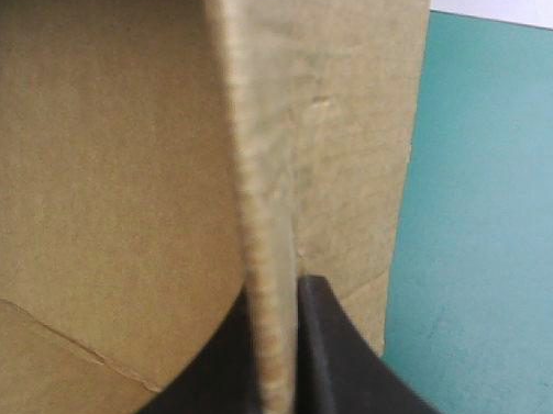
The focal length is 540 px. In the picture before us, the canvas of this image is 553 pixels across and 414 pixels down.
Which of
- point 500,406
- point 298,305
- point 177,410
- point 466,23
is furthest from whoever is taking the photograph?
point 466,23

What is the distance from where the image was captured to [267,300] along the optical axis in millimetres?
92

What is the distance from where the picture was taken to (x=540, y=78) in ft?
1.59

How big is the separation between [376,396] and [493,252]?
378 millimetres

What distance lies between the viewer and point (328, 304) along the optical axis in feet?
0.34

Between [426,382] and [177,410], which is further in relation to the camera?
[426,382]

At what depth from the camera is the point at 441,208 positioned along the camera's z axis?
45.0cm

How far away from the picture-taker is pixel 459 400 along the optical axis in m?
0.39

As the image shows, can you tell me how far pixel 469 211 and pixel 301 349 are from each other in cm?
37.6

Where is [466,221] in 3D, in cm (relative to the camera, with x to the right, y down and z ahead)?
(15.3, 1.1, 43.9)

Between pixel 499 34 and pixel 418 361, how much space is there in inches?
12.54

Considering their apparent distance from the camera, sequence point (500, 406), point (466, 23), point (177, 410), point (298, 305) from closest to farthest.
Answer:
point (177, 410) → point (298, 305) → point (500, 406) → point (466, 23)

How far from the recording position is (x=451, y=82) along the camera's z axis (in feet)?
1.66

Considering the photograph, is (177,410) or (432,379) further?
(432,379)

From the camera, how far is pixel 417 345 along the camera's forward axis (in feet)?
1.33

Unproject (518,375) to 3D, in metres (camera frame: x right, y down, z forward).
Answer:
(0.165, 0.115, 0.382)

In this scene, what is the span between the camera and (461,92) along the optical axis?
49.7 cm

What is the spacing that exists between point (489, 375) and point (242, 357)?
350 millimetres

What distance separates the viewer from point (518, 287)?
1.332ft

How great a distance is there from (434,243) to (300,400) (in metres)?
0.36

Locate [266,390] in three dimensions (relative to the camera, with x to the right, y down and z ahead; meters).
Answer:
(-0.001, 0.027, 0.082)

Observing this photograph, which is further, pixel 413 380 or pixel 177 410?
pixel 413 380
